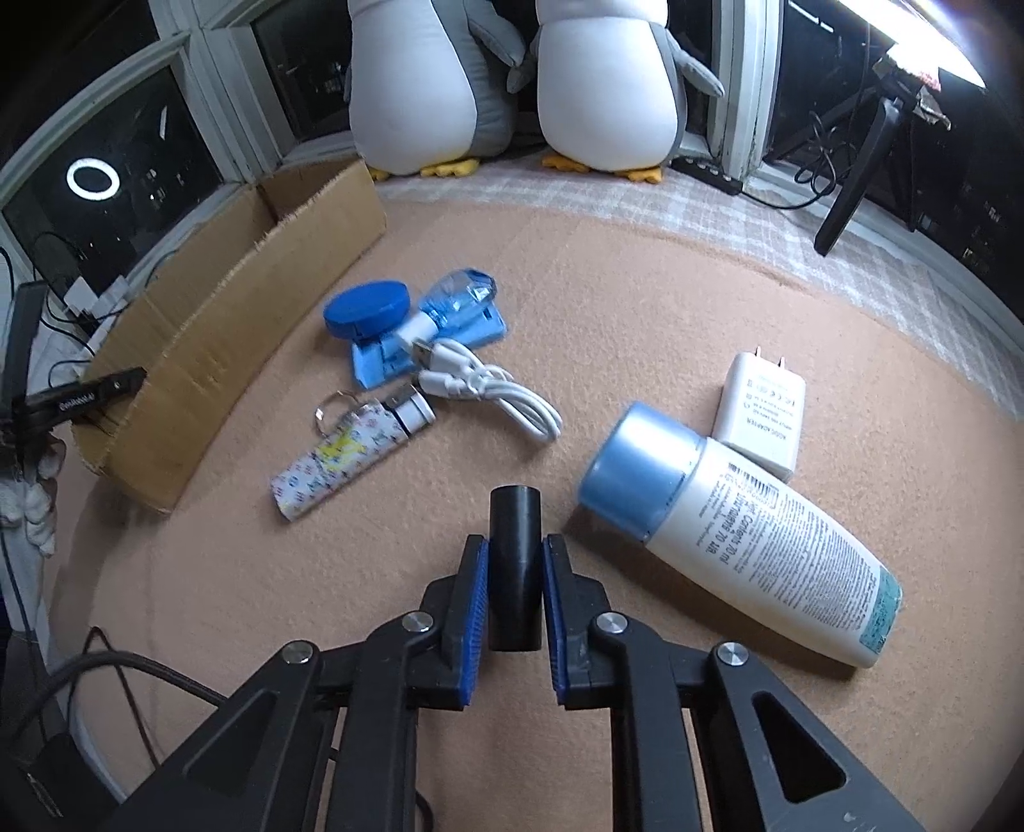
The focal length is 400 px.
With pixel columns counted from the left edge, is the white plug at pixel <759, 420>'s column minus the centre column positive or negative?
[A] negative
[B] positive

B

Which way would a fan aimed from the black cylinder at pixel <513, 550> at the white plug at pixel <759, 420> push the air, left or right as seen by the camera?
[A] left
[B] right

B

